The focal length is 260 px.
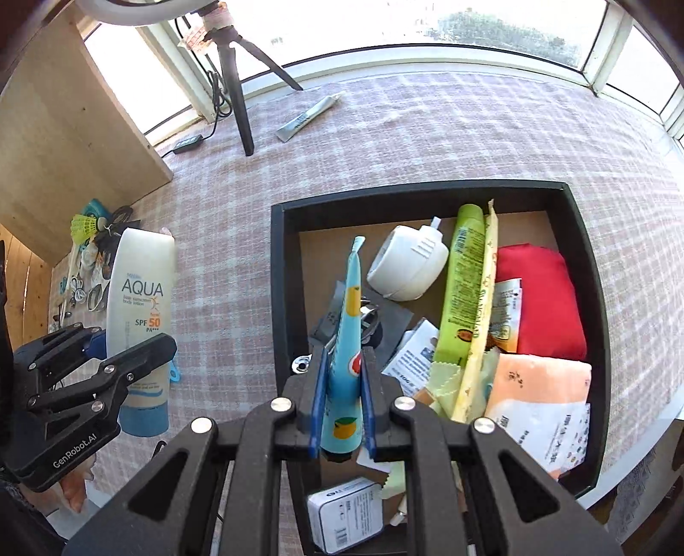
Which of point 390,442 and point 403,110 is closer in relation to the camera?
point 390,442

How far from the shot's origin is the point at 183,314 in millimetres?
276

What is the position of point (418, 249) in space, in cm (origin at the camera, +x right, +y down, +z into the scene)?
(5.8, -2.7, 19.4)

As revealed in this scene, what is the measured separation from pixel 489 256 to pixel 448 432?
17.6 cm

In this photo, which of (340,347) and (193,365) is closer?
(340,347)

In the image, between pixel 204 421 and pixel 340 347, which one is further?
pixel 340 347

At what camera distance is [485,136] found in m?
0.275

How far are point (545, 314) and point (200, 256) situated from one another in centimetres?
37.1

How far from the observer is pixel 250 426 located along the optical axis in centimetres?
6.5

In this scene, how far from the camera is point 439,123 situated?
0.288m

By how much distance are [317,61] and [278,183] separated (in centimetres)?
26.6

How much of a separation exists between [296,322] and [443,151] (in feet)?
0.857

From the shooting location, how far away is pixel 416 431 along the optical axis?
2.51 inches

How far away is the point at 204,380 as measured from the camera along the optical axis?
0.254 metres

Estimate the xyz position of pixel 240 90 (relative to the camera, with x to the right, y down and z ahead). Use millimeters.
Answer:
(-128, -245, 245)

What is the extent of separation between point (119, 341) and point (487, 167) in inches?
15.27

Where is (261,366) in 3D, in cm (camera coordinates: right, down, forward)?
(-8.2, 8.2, 24.9)

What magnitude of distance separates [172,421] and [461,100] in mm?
598

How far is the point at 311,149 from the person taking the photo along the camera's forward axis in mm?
304

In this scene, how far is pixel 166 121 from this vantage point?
357 mm

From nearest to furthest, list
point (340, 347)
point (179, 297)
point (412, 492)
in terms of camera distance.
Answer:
point (412, 492), point (340, 347), point (179, 297)

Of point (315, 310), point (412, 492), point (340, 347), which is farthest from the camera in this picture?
point (315, 310)

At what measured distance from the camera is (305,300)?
25.6cm
